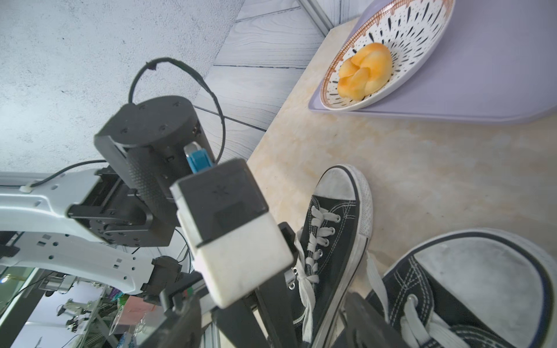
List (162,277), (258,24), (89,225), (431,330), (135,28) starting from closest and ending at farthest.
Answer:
(431,330)
(89,225)
(162,277)
(135,28)
(258,24)

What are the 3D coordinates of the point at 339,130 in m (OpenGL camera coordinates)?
(0.116, 0.084, -0.347)

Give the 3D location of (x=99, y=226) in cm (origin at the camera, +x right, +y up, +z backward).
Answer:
(-16.6, -4.0, -18.3)

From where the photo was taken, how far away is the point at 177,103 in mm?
121

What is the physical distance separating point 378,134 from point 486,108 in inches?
4.25

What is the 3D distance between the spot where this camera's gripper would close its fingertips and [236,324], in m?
0.036

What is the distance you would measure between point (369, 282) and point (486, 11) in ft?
1.063

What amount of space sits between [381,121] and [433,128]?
7.2 cm

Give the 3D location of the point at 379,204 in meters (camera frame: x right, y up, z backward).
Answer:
(0.128, -0.025, -0.238)

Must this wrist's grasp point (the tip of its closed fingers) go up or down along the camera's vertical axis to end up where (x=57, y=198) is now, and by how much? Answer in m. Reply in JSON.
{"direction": "up", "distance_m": 0.037}

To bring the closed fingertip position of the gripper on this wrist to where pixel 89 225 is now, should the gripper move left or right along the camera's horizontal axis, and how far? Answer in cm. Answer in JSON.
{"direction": "left", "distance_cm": 18.1}

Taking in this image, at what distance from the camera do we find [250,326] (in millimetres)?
111

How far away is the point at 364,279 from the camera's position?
218 millimetres

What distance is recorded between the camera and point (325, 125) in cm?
38.4

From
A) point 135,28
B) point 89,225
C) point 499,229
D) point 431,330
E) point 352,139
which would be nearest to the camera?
point 431,330

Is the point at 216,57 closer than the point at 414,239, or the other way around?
the point at 414,239

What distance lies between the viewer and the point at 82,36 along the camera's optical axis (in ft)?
1.493

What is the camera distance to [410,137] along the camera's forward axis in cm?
24.2

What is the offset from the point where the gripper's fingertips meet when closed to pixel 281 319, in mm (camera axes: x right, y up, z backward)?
(3, -27, -23)

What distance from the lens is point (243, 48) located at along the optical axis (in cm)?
57.2

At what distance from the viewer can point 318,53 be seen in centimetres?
55.1

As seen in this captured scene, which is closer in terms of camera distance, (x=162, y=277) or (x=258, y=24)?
(x=162, y=277)

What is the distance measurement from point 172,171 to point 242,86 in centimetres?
55.0

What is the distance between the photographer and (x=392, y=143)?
257 mm

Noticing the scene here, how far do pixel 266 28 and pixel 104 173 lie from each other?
579 millimetres

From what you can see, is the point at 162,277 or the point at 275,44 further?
the point at 275,44

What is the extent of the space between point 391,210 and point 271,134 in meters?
0.407
